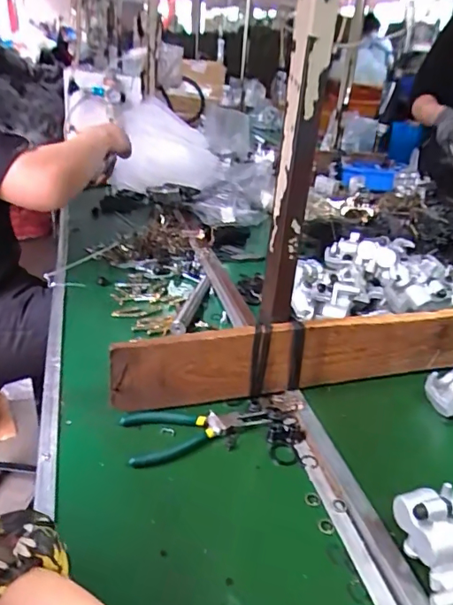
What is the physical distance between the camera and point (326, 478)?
0.510 meters

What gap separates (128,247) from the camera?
1042 millimetres

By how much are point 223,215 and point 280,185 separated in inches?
26.70

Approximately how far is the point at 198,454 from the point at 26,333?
502 millimetres

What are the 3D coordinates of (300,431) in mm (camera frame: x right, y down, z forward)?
(85, 147, 566)

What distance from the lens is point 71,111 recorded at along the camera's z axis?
1636 mm

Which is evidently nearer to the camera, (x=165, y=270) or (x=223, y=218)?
(x=165, y=270)

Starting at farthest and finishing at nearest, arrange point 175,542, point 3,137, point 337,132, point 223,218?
point 337,132 > point 223,218 > point 3,137 > point 175,542

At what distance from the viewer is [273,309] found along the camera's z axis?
639 millimetres

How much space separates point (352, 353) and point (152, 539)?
0.331m

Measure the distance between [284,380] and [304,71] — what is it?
0.349m

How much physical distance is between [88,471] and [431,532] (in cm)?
32.3

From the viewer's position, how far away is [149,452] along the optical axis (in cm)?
52.2

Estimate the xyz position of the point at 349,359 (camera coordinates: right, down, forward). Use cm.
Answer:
(15.7, 7.3, 63.5)

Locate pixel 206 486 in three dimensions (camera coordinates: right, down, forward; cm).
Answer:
(-2.0, 18.4, 49.7)

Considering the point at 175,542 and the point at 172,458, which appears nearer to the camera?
the point at 175,542

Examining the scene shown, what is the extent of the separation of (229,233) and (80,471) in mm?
657

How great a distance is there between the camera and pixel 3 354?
34.73 inches

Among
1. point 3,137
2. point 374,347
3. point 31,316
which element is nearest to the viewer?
point 374,347

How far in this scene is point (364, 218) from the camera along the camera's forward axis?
50.76 inches

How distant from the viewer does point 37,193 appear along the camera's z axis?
74.7 centimetres

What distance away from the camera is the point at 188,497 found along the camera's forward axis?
483mm

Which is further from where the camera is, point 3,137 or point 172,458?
point 3,137
